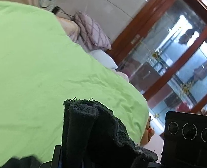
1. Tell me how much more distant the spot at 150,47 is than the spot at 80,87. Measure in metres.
1.83 m
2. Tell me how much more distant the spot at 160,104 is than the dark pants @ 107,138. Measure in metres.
2.38 m
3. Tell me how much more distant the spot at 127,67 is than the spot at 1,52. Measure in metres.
2.02 m
